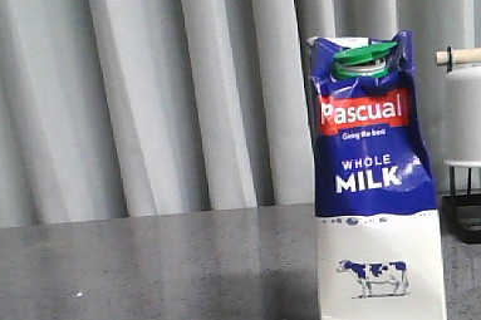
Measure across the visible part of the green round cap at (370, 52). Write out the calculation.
Real span ≈ 3.0 cm
Edges: (334, 60), (391, 49)
Span in pixels = √((391 − 334)² + (60 − 49)²) = 58 px
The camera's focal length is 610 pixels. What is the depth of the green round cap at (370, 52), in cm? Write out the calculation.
Distance from the camera = focal length × real span ÷ span in pixels = 610 × 3.0 ÷ 58 = 31.6 cm
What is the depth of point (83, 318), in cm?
49.6
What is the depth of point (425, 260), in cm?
33.6
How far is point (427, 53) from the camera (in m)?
0.767
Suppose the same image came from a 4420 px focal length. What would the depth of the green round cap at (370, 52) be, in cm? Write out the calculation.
Distance from the camera = focal length × real span ÷ span in pixels = 4420 × 3.0 ÷ 58 = 228.6 cm
